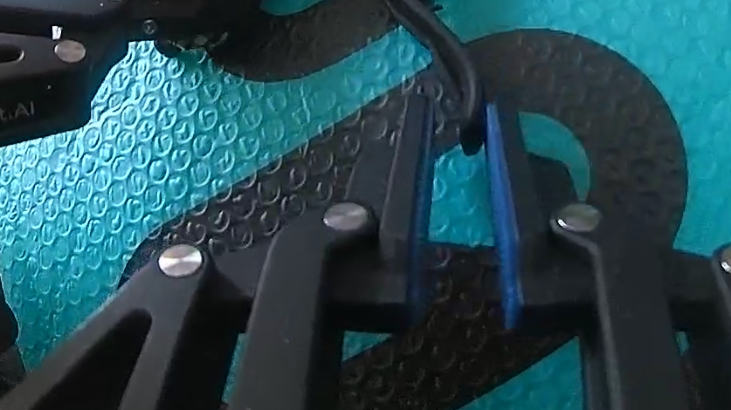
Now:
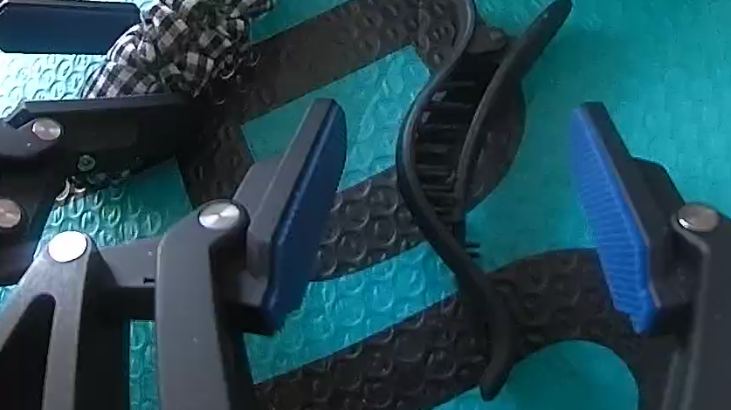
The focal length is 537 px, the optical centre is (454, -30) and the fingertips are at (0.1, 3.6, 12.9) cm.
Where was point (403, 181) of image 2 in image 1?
out of view
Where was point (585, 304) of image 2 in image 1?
[530, 80]
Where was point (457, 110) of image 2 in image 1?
out of view
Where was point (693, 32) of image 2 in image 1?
out of view
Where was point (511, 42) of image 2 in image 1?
out of view
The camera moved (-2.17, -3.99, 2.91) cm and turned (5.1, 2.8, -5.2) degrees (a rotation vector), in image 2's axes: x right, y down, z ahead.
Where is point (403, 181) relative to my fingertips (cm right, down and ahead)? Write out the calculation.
Match in image 1: out of view, so can't triangulate
Depth ≈ 13.1 cm
Right of the camera ≈ -1.3 cm
Down from the camera ≈ 5.5 cm
From the fingertips = (right, down, depth) - fingertips = (-1.3, 5.5, 13.1) - (0.1, 3.6, 12.9) = (-1.4, 1.9, 0.2) cm
Is that point where the fingertips would close? maybe
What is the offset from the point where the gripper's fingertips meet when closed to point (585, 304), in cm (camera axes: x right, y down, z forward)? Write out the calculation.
Match in image 1: (530, 80)
Lens distortion: too large to triangulate
Depth ≈ 11.3 cm
Right of the camera ≈ 3.3 cm
Down from the camera ≈ 8.4 cm
From the fingertips = (right, down, depth) - fingertips = (3.3, 8.4, 11.3) - (0.1, 3.6, 12.9) = (3.2, 4.8, -1.6) cm
Is that point where the fingertips would close? no
